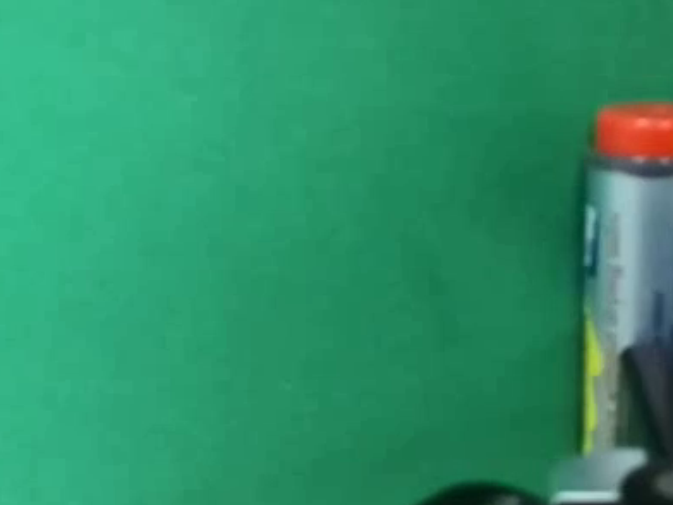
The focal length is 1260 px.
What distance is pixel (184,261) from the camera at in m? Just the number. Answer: 0.183
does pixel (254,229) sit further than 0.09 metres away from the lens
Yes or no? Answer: Yes
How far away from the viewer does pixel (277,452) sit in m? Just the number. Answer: 0.190
